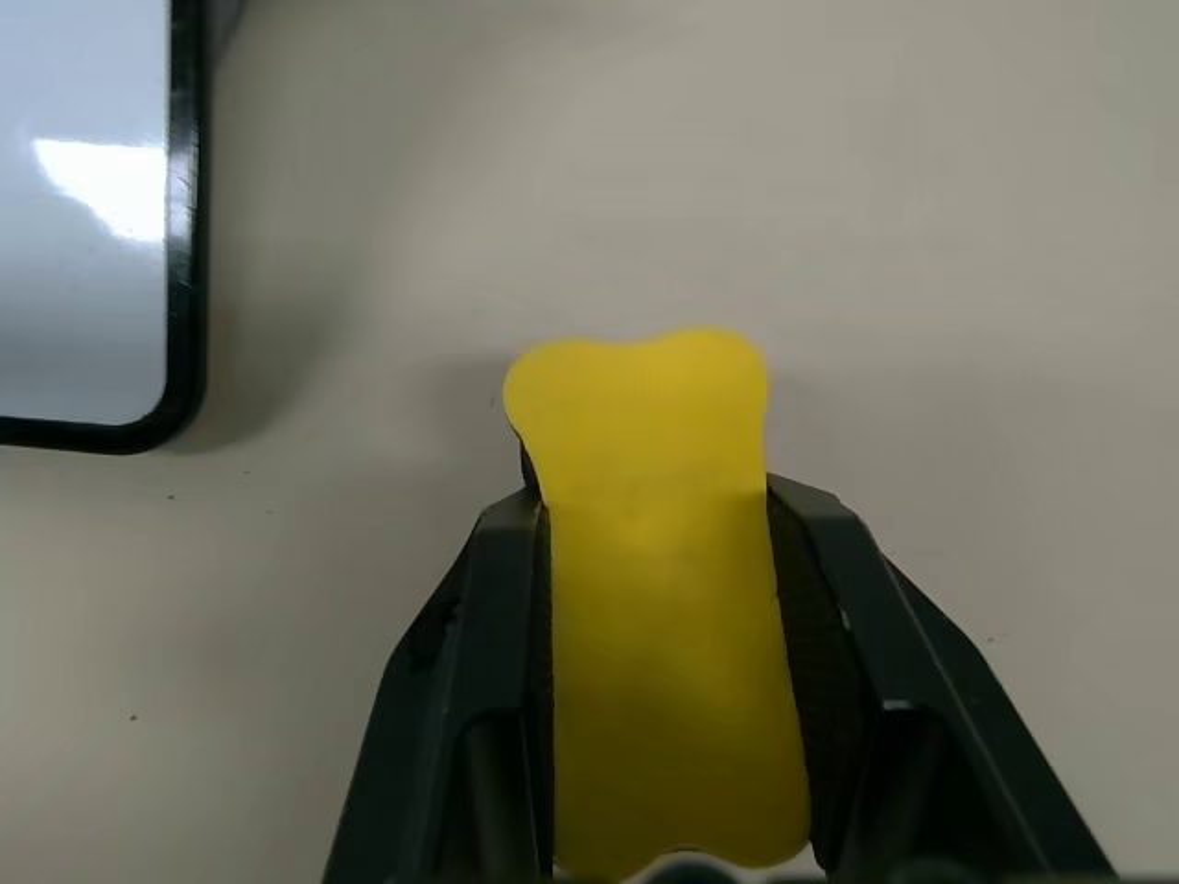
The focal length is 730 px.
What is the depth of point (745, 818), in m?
0.075
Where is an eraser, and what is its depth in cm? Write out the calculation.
Position in the image: (658, 610)
Edge pixels: (630, 342), (685, 848)
Size in pixels = sqrt((685 - 630)^2 + (848 - 342)^2) = 509 px
Physical size ≈ 6.2 cm
Depth = focal length * physical size / size in pixels = 730 * 6.2 / 509 = 8.9 cm
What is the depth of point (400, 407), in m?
0.110
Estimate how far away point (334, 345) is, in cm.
11.1
